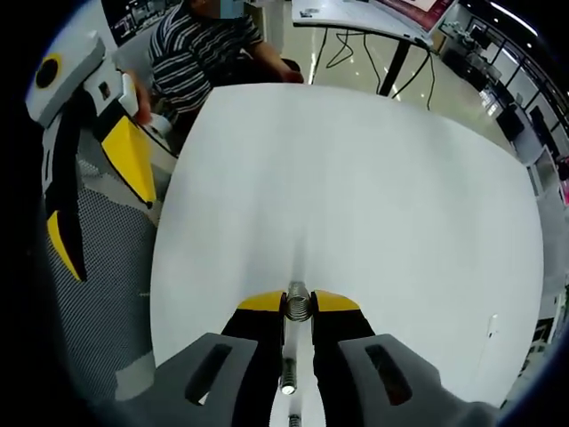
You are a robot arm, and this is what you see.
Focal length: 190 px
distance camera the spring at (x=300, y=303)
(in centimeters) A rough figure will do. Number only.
11
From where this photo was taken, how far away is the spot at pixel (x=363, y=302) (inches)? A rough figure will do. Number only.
7
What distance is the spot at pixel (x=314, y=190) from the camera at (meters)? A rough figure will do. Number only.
0.22
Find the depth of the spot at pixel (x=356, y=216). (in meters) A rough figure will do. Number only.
0.21
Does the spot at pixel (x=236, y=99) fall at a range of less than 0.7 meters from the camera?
Yes.
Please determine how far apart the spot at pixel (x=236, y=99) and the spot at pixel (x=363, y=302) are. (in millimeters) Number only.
362
